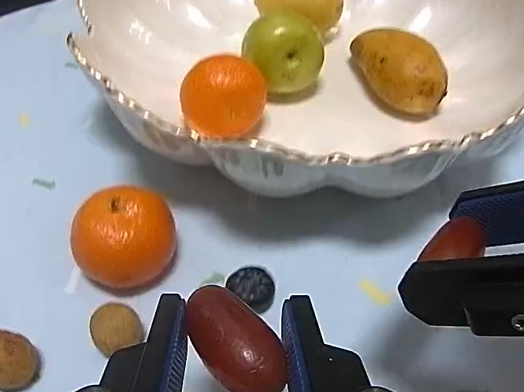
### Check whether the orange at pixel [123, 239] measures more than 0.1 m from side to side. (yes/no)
No

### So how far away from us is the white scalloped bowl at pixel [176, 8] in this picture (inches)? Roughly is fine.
13 in

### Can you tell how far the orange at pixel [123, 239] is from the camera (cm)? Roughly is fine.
19 cm

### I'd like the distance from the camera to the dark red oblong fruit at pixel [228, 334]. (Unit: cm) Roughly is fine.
11 cm

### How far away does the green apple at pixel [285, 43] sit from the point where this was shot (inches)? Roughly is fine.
10 in

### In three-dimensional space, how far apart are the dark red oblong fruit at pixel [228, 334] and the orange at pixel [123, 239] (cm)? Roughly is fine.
9 cm

